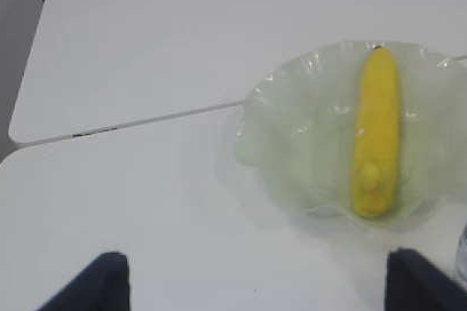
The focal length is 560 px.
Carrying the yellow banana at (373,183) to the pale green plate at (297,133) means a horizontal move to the left in the frame.
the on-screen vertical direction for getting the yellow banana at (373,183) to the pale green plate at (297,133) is up
